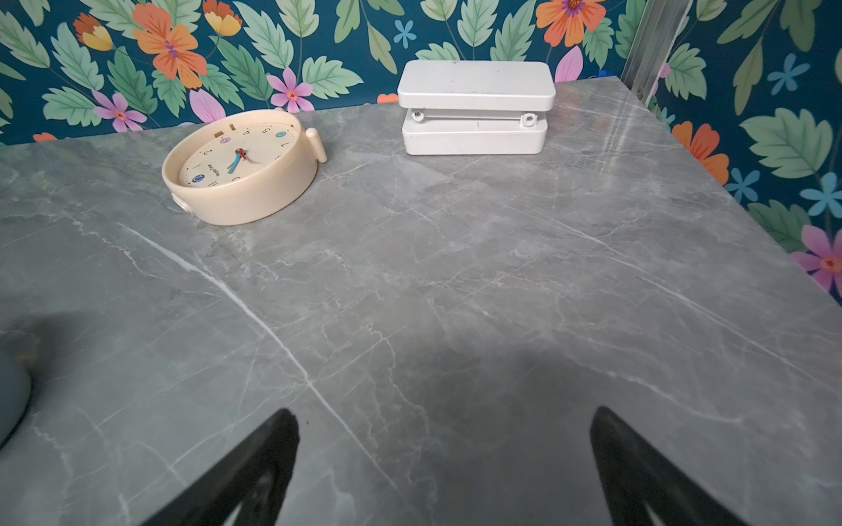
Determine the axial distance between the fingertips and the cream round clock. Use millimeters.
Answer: 207
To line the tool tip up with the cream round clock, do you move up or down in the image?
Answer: up
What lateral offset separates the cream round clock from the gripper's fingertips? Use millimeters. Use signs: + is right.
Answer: -173
